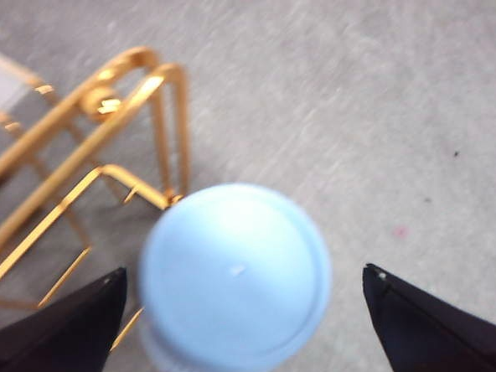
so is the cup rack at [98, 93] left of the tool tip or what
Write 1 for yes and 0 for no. 1
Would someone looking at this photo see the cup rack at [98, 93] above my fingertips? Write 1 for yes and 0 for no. 1
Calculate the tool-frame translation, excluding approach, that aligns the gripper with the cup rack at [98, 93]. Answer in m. left: 0.06, up: 0.06
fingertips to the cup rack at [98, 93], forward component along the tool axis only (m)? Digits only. 0.06
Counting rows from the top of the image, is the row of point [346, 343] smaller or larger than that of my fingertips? larger
